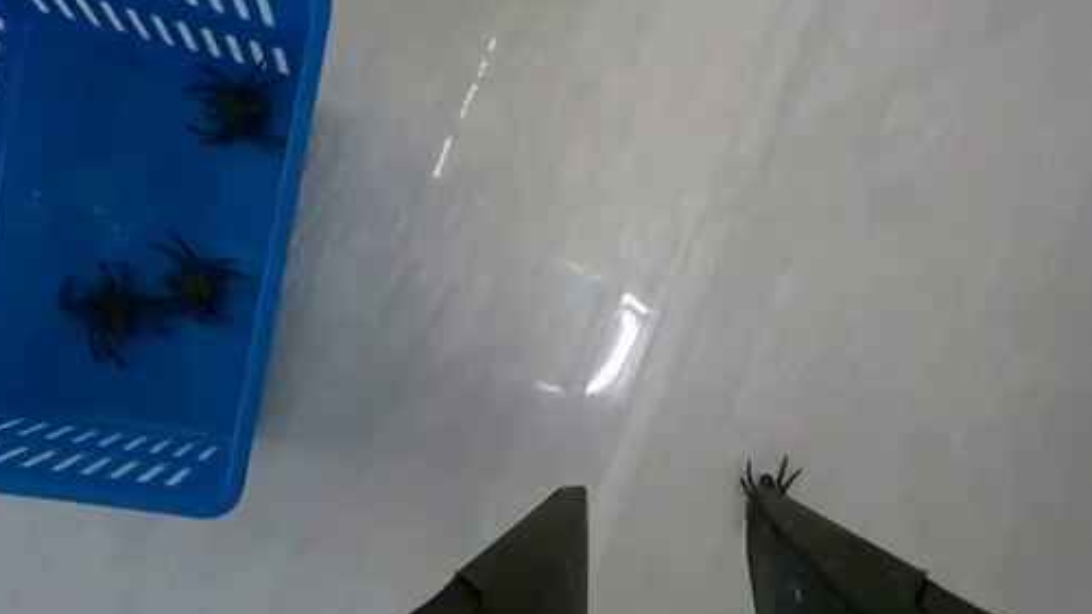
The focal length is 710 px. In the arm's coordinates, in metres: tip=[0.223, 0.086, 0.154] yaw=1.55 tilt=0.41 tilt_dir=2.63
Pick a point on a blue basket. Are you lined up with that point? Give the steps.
Blue basket: pixel (60, 169)
Spot straight below the gripper: (549, 452)
Gap right in the picture ≈ -0.160 m
Gap up in the picture ≈ 0.095 m
Picture right, in the arm's axes = (cos(yaw), sin(yaw)) = (cos(1.55), sin(1.55)) = (0.021, 1.000)
Picture up, in the arm's axes = (-sin(yaw), cos(yaw)) = (-1.000, 0.021)
Move = gap right × picture right + gap up × picture up = -0.160 × (0.021, 1.000) + 0.095 × (-1.000, 0.021) = (-0.098, -0.158) m
Goal = tip + move = (0.223, 0.086) + (-0.098, -0.158) = (0.125, -0.072) m
Length of the move = √((-0.098)² + (-0.158)²) = 0.186 m
Lined up (within 0.02 m)? 0.186 ≥ 0.02, so no
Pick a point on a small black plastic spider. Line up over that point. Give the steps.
Small black plastic spider: pixel (199, 276)
Spot straight below the gripper: (549, 452)
Gap right in the picture ≈ -0.118 m
Gap up in the picture ≈ 0.062 m
Picture right, in the arm's axes = (cos(yaw), sin(yaw)) = (cos(1.55), sin(1.55)) = (0.021, 1.000)
Picture up, in the arm's axes = (-sin(yaw), cos(yaw)) = (-1.000, 0.021)
Move = gap right × picture right + gap up × picture up = -0.118 × (0.021, 1.000) + 0.062 × (-1.000, 0.021) = (-0.064, -0.117) m
Goal = tip + move = (0.223, 0.086) + (-0.064, -0.117) = (0.159, -0.031) m
Length of the move = √((-0.064)² + (-0.117)²) = 0.133 m
Lined up to begin with (within 0.02 m)? 0.133 ≥ 0.02, so no
